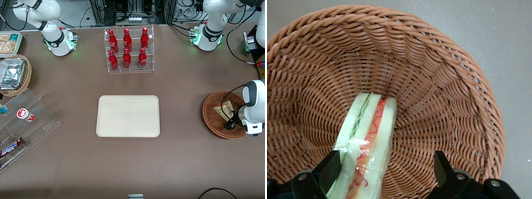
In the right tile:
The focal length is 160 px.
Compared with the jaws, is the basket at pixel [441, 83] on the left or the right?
From what I can see, right.
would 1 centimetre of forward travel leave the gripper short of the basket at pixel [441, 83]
yep
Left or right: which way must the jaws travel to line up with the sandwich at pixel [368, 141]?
Left for the sandwich at pixel [368, 141].
